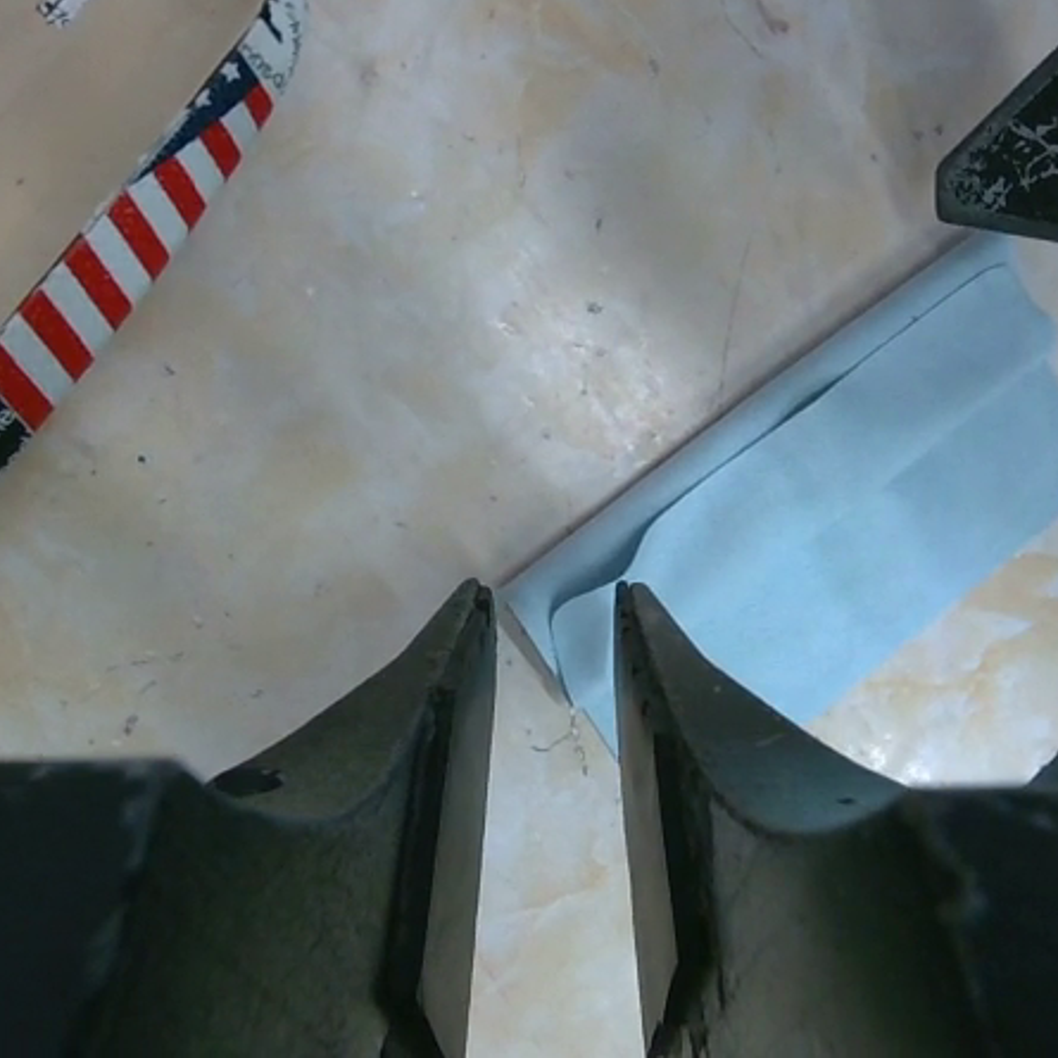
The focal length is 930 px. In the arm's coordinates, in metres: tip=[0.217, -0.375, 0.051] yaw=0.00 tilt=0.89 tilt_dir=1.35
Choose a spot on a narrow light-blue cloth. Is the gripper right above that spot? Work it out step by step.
Narrow light-blue cloth: at (861, 517)
Where the gripper would land: (511, 585)
Gap right in the picture ≈ 0.079 m
Gap up in the picture ≈ 0.012 m
Picture right, in the arm's axes = (cos(yaw), sin(yaw)) = (cos(0.00), sin(0.00)) = (1.000, 0.000)
Picture up, in the arm's axes = (-sin(yaw), cos(yaw)) = (0.000, 1.000)
Move = gap right * picture right + gap up * picture up = 0.079 * (1.000, 0.000) + 0.012 * (0.000, 1.000) = (0.079, 0.012) m
Target = tip + move = (0.217, -0.375) + (0.079, 0.012) = (0.296, -0.363) m
Length of the move = sqrt(0.079^2 + 0.012^2) = 0.080 m
Lined up (within 0.02 m)? 0.080 >= 0.02, so no
